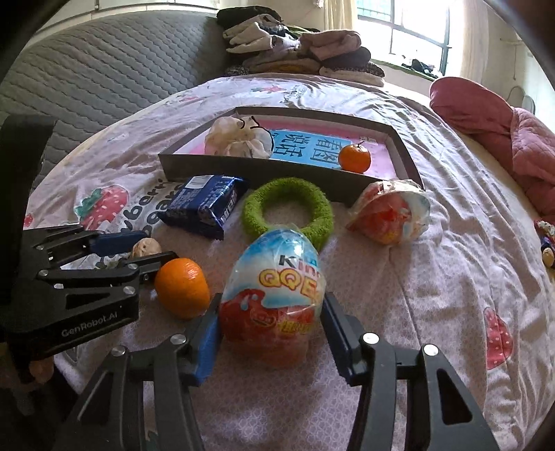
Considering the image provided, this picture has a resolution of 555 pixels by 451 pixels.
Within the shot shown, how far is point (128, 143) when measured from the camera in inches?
13.48

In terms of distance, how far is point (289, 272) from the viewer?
94mm

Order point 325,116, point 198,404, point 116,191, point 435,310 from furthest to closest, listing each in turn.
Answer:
point 325,116 > point 116,191 > point 435,310 > point 198,404

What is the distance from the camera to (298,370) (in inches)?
4.21

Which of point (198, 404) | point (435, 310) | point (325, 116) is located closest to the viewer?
point (198, 404)

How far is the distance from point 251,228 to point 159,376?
11.2 cm

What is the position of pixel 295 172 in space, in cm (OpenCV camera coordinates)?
(1.8, -6.4, 18.6)

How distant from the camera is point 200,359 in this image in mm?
69

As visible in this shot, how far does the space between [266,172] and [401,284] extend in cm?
15.3

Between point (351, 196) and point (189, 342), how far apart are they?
0.176m

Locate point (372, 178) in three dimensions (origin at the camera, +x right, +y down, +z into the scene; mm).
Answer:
(85, -57, 168)

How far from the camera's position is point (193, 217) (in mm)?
159

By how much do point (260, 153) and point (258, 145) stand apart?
1.2 centimetres

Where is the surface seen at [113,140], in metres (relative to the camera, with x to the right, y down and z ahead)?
(-0.390, -0.247, 0.360)

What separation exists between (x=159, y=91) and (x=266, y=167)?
37.01 inches

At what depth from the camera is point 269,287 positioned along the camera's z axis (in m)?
0.090

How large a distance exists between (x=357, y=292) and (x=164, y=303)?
0.127 metres

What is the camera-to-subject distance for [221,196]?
16.6 cm

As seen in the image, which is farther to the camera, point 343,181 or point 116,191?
point 116,191

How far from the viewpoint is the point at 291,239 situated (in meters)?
0.107

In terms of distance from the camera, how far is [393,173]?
22.7 cm

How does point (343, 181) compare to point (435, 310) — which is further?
point (343, 181)

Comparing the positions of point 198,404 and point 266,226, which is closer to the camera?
point 198,404
